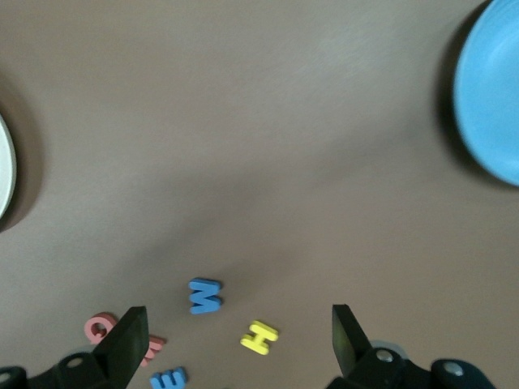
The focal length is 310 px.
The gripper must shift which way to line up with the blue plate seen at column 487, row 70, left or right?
Right, as far as I can tell.
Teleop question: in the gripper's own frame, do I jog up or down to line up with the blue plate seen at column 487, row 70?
You'd move up.
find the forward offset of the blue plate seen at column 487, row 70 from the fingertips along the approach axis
Estimated 5.8in.
